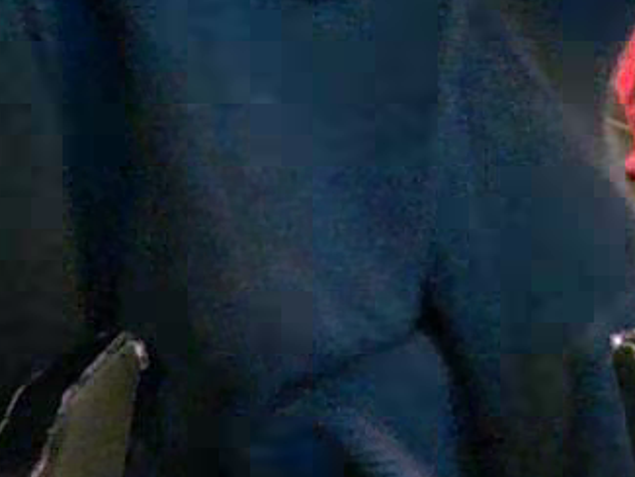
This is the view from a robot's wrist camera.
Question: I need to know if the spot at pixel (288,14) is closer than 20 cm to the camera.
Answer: Yes.

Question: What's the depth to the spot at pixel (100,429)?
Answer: 9 cm.

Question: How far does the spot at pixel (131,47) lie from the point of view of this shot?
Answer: 9 cm.

